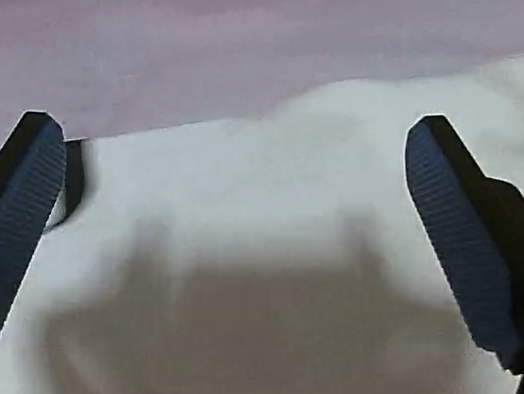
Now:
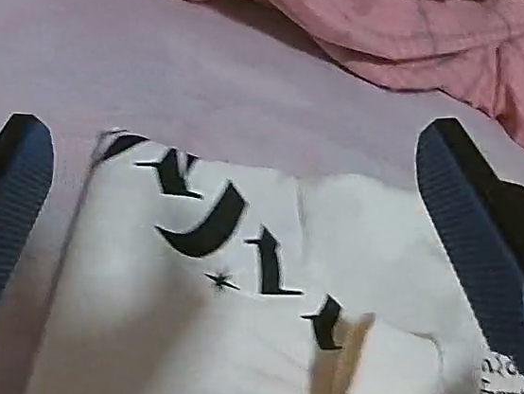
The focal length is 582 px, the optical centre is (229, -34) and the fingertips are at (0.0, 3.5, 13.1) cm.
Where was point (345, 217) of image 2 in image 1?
[331, 142]
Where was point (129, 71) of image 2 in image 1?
[46, 74]
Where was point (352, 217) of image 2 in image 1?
[343, 139]
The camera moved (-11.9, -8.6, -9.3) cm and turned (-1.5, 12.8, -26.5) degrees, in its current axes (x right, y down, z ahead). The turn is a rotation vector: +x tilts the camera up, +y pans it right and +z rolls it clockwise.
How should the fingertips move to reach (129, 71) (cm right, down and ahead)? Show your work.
Same point in image 1: (46, 74)
Lens distortion: small
With the camera's turn undone = (46, 74) rotated by (1.5, -12.8, 26.5) degrees = (-135, -65)
Parallax in x = -135 - 129 = -264 px
Pixels from centre = -135 - 229 = -364 px
Depth = (focal length * move right - pixels from centre * move ahead) / parallax = (582 * (-11.9) - (-364) * (-9.3)) / (-264) = (-6925.8 - 3385.2) / (-264) = -10311 / (-264) = 39.1 cm
Right of the camera ~ -6.9 cm
Down from the camera ~ 7.2 cm
Offset = (right, down, depth) - fingertips = (-6.9, 7.2, 39.1) - (0.0, 3.5, 13.1) = (-6.9, 3.7, 26.0) cm
Between the fingers? no
